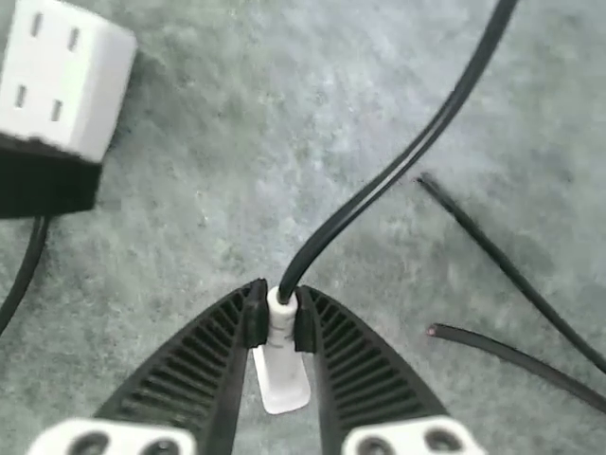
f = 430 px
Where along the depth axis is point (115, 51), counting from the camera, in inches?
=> About 5.7 inches
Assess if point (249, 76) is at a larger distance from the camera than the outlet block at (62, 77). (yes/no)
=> Yes
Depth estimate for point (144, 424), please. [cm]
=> About 7.6 centimeters
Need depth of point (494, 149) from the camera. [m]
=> About 0.157 meters
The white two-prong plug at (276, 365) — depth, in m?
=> About 0.139 meters
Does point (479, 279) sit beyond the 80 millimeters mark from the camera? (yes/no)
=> Yes
